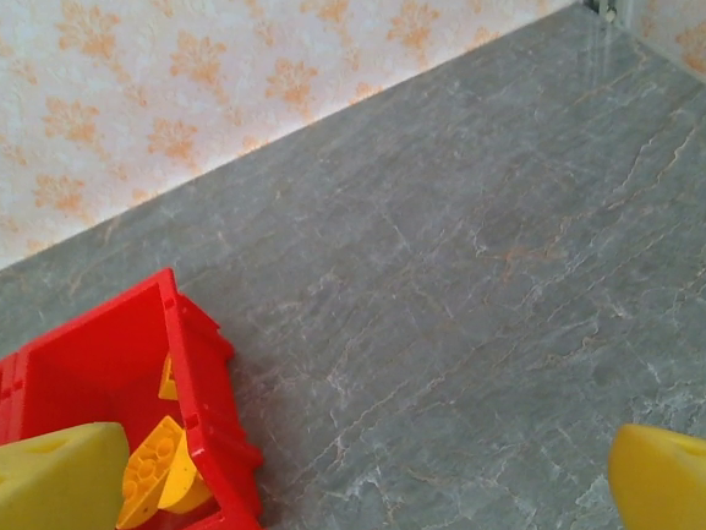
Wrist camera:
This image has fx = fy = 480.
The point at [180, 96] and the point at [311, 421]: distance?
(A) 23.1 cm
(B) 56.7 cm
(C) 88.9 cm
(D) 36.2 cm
D
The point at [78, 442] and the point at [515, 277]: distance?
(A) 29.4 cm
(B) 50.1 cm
A
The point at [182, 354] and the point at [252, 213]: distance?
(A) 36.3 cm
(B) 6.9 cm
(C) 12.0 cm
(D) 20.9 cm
D
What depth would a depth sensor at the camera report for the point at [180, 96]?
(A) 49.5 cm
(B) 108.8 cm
A
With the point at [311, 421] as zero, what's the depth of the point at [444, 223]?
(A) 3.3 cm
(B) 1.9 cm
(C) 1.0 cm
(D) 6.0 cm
D
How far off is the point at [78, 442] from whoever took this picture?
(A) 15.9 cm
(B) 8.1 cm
B
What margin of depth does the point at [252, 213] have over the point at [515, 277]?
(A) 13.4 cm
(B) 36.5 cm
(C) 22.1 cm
A
